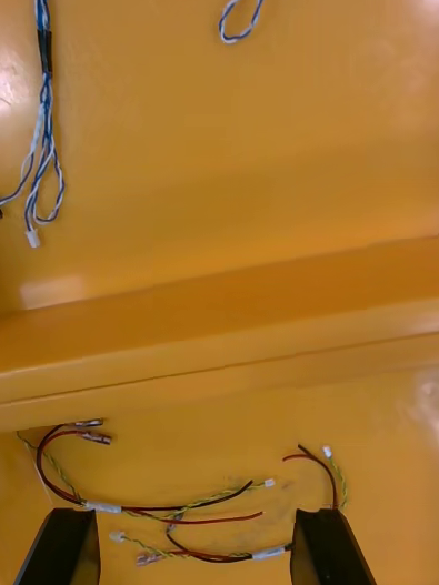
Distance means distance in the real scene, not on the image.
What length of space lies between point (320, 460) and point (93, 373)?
166 mm

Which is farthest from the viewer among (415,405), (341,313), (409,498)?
(409,498)

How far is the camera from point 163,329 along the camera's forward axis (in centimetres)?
19.2

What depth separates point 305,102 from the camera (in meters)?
0.21

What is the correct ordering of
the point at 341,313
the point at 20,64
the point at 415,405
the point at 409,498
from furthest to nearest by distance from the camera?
the point at 409,498 → the point at 415,405 → the point at 20,64 → the point at 341,313

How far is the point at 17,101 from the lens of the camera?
20.4cm

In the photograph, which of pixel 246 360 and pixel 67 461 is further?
pixel 67 461

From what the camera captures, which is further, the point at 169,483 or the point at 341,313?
the point at 169,483

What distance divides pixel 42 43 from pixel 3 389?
0.15 metres

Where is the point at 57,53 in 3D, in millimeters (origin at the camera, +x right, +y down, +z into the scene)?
(-73, -108, 197)

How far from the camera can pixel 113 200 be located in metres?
0.22

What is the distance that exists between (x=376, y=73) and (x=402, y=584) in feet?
1.11

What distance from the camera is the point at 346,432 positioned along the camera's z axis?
26.9 centimetres

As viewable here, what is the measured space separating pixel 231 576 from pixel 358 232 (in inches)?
10.29

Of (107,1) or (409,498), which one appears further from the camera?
(409,498)

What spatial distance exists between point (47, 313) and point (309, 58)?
180 millimetres

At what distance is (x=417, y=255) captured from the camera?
211 mm

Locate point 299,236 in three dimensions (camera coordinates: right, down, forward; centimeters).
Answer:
(4.1, -2.8, 22.8)

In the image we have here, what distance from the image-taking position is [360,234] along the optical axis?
228 mm

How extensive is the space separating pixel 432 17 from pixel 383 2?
0.02 metres

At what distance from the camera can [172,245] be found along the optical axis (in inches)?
9.00

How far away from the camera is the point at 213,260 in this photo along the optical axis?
0.759 ft

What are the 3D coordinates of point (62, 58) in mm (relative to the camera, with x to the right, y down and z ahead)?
(-71, -106, 198)
